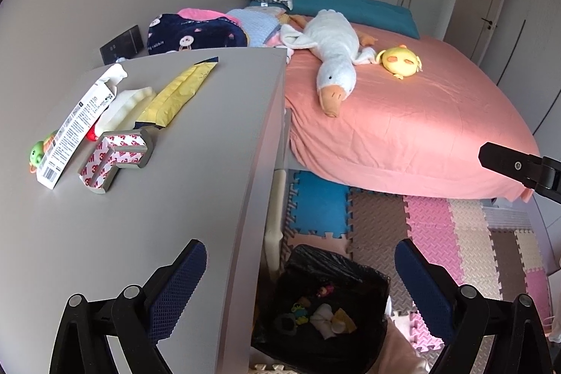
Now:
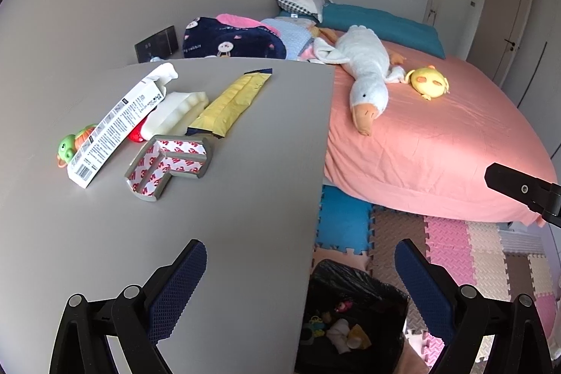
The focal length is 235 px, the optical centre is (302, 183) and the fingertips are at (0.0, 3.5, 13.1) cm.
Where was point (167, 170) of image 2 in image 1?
[114, 163]
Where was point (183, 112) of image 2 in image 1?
[129, 108]
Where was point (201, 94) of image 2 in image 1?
[147, 89]
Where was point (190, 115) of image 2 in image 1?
[137, 110]
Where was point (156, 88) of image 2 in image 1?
[107, 88]
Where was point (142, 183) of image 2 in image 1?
[94, 178]
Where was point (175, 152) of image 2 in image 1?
[121, 146]
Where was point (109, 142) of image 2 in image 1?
[69, 144]
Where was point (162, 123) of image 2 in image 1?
[110, 120]
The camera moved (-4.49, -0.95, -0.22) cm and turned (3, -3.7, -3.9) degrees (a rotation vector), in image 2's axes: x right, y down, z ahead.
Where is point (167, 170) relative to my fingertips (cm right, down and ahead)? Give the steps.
In image 1: (114, 163)
Lens distortion: too large to triangulate
Depth ≈ 18.0 cm
Right of the camera ≈ -11.7 cm
Down from the camera ≈ -1.1 cm
Offset = (right, down, depth) − fingertips = (-11.7, -1.1, 18.0) − (0.0, 3.5, 13.1) = (-11.7, -4.6, 4.9) cm
Between the fingers? no
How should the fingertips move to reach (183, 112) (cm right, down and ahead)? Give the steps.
In image 1: (129, 108)
Lens distortion: too large to triangulate
Depth ≈ 21.0 cm
Right of the camera ≈ -12.1 cm
Down from the camera ≈ -7.2 cm
Offset = (right, down, depth) − fingertips = (-12.1, -7.2, 21.0) − (0.0, 3.5, 13.1) = (-12.1, -10.7, 7.9) cm
Between the fingers? no
